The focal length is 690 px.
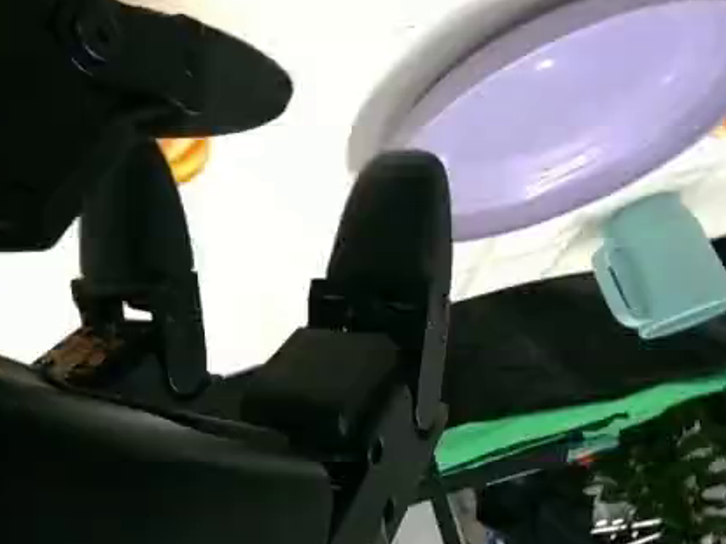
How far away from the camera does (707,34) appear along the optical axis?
312 millimetres

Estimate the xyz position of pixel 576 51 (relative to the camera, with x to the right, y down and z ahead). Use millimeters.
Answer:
(93, -96, 305)

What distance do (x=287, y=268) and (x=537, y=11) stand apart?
0.722 ft

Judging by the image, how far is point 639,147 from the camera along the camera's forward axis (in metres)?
0.394

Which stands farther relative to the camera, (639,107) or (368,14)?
(639,107)

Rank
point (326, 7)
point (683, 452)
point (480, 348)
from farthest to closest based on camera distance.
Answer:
1. point (683, 452)
2. point (480, 348)
3. point (326, 7)

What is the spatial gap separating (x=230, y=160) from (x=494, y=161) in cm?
14.9

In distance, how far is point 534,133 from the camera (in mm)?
365

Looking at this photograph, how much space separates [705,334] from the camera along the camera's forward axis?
42.46 inches

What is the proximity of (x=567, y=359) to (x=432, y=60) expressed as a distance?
2.666ft

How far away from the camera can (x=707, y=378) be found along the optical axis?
1.087m

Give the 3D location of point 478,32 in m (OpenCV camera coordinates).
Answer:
(0.046, -0.096, 0.278)

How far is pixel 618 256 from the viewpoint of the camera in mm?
536

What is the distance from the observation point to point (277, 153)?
309mm

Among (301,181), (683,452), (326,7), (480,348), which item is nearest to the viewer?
(326,7)

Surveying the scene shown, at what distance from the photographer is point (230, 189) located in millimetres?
326

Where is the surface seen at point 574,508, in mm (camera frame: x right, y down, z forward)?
(1202, 1347, 3867)

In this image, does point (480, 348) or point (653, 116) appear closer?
point (653, 116)

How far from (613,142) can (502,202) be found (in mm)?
69

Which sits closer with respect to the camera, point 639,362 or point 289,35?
point 289,35

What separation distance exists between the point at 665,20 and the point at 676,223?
0.262m

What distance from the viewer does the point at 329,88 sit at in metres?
0.279

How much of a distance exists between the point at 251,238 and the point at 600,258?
29.5cm
